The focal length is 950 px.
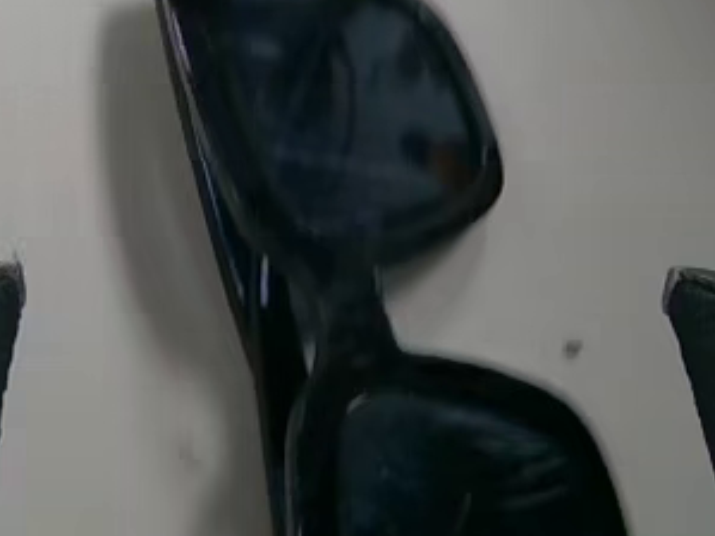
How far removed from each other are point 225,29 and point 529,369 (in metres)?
0.069

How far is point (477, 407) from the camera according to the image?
13.4cm

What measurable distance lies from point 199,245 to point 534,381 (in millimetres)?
54

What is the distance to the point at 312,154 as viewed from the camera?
143 mm

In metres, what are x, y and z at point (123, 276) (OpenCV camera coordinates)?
(-0.036, 0.001, 0.144)

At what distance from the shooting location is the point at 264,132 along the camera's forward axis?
141mm

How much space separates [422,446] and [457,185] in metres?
0.043

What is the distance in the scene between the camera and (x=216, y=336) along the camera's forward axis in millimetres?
142

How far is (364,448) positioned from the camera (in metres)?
0.125

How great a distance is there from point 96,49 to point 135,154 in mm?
21

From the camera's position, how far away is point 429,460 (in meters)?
0.128

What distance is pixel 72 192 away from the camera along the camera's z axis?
0.484 ft

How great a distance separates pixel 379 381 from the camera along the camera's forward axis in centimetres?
13.0

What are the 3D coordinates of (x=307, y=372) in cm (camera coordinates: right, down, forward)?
(-0.7, 1.4, 13.4)

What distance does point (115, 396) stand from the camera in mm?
138

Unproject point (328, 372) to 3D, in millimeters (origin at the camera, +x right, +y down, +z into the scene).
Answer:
(-4, 14, 128)
